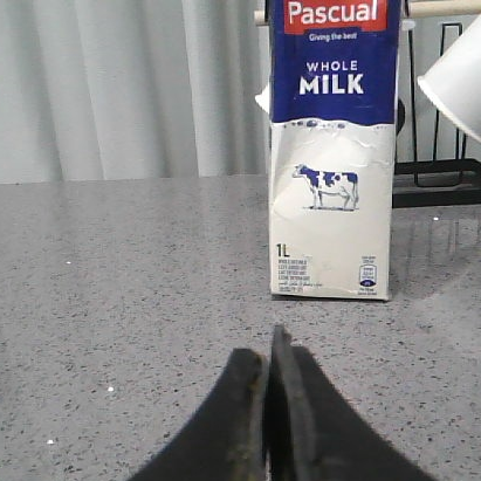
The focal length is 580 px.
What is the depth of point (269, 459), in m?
0.112
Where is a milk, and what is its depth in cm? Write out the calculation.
Pixel: (334, 49)
Opposite edges: (272, 149), (393, 149)
Apparent span = 393 - 272 = 121 px
Physical span ≈ 6.9 cm
Distance from the camera = focal length * physical span / apparent span = 580 * 6.9 / 121 = 33.1 cm
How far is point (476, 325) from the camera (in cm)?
33.3
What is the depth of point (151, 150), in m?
0.705
